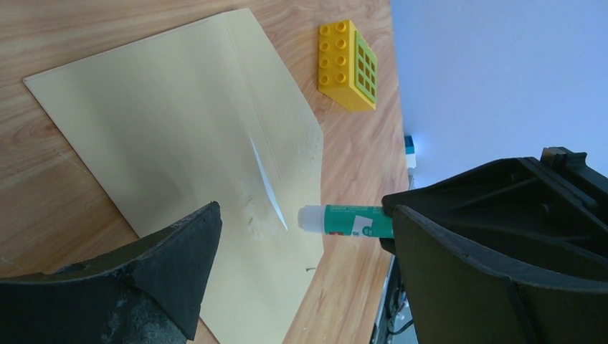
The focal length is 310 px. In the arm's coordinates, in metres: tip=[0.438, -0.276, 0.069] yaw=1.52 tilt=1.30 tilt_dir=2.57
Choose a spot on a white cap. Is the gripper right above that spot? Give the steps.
White cap: pixel (311, 214)
Spot straight below the gripper: (217, 209)
Gap right in the image ≈ 0.042 m
Gap up in the image ≈ -0.003 m
Image right, in the arm's axes = (cos(yaw), sin(yaw)) = (cos(1.52), sin(1.52)) = (0.051, 0.999)
Image up, in the arm's axes = (-sin(yaw), cos(yaw)) = (-0.999, 0.051)
Move = gap right · image right + gap up · image up = 0.042 · (0.051, 0.999) + (-0.003) · (-0.999, 0.051) = (0.005, 0.042) m
Goal = tip + move = (0.438, -0.276) + (0.005, 0.042) = (0.443, -0.234) m
Length of the move = √(0.005² + 0.042²) = 0.042 m
Lined up (within 0.02 m)? 0.042 ≥ 0.02, so no
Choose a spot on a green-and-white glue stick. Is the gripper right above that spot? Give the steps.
Green-and-white glue stick: pixel (332, 220)
Spot straight below the gripper: (217, 209)
Gap right in the image ≈ 0.045 m
Gap up in the image ≈ -0.006 m
Image right, in the arm's axes = (cos(yaw), sin(yaw)) = (cos(1.52), sin(1.52)) = (0.051, 0.999)
Image up, in the arm's axes = (-sin(yaw), cos(yaw)) = (-0.999, 0.051)
Move = gap right · image right + gap up · image up = 0.045 · (0.051, 0.999) + (-0.006) · (-0.999, 0.051) = (0.008, 0.045) m
Goal = tip + move = (0.438, -0.276) + (0.008, 0.045) = (0.446, -0.231) m
Length of the move = √(0.008² + 0.045²) = 0.046 m
Lined up (within 0.02 m)? 0.046 ≥ 0.02, so no
